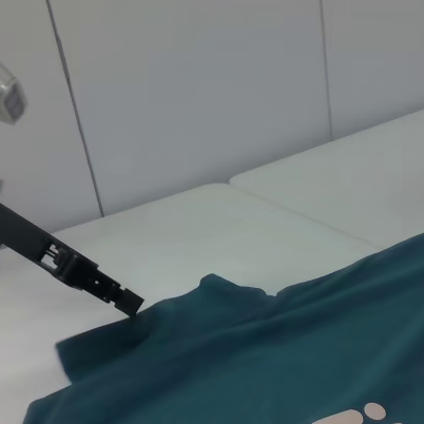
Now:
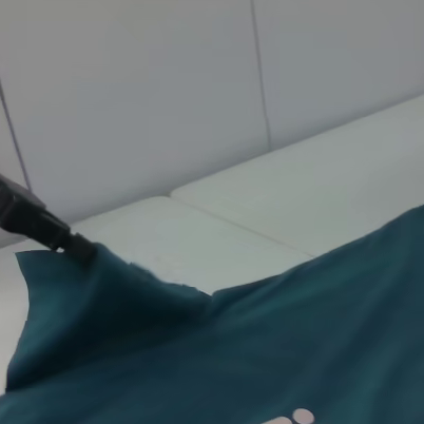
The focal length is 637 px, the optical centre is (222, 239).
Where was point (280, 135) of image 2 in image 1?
[341, 124]
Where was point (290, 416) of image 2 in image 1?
[360, 409]
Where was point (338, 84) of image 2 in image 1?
[404, 73]
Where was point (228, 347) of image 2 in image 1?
[293, 337]
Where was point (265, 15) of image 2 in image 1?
[331, 0]
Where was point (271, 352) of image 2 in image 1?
[338, 344]
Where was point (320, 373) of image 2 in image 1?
[390, 368]
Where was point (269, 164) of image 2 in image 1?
[330, 153]
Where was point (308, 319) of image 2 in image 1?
[376, 311]
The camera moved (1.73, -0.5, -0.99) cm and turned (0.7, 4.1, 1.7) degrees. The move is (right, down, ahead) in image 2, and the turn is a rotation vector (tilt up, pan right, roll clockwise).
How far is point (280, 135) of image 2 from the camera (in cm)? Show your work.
Match in image 1: (341, 124)
Lens distortion: small
Corrected for the turn = (341, 124) rotated by (-0.7, -4.1, -1.7) degrees = (291, 130)
Disparity in x = 291 − 280 = 11 px
Pixels from centre = 291 − 222 = 69 px
Depth = (focal length × move right − pixels from centre × move ahead) ÷ disparity = (637 × 1.73 − 69 × (-0.99)) ÷ 11 = (1102.01 − (-68.31)) ÷ 11 = 1170.32 ÷ 11 = 106.4 cm
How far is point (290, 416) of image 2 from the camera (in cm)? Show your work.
Match in image 1: (360, 409)
Lens distortion: small
Corrected for the turn = (360, 409) rotated by (-0.7, -4.1, -1.7) degrees = (318, 412)
Disparity in x = 318 − 290 = 28 px
Pixels from centre = 318 − 222 = 96 px
Depth = (focal length × move right − pixels from centre × move ahead) ÷ disparity = (637 × 1.73 − 96 × (-0.99)) ÷ 28 = (1102.01 − (-95.04)) ÷ 28 = 1197.05 ÷ 28 = 42.8 cm
